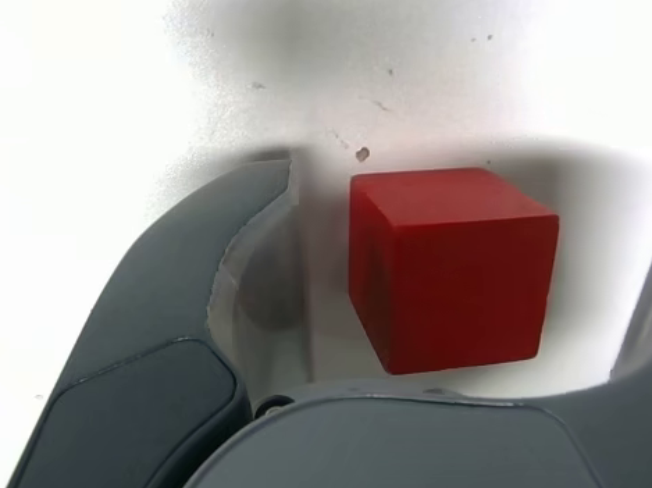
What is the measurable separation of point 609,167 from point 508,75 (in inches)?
1.87

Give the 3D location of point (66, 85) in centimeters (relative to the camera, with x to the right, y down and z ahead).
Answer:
(-6.6, -4.0, 13.2)

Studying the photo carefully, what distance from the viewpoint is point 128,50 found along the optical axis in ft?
0.43

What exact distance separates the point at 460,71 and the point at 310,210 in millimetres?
58

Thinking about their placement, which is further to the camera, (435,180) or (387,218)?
(435,180)

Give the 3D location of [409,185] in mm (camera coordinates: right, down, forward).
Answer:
(22, -16, 148)

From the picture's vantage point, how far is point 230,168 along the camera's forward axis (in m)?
0.15

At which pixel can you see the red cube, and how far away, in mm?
(452, 270), 130 mm

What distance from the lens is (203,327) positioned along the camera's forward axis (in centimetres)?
7.6

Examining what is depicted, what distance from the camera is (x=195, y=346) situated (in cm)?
7.4

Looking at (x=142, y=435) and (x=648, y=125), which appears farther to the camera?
(x=648, y=125)

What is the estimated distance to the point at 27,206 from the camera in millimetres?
142

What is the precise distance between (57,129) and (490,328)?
122 mm

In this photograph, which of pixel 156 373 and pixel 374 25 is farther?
pixel 374 25

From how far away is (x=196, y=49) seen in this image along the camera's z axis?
136 millimetres

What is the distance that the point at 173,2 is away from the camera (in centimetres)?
13.0

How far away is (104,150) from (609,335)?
180 millimetres

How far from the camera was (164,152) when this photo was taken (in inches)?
5.67
